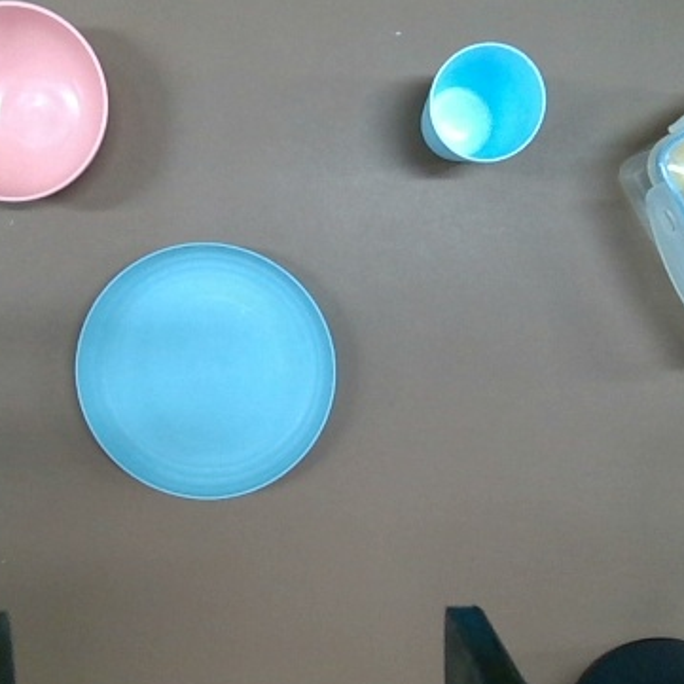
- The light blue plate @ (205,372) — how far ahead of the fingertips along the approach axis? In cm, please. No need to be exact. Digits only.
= 42
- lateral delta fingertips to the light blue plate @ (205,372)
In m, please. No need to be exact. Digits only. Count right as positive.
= -0.04
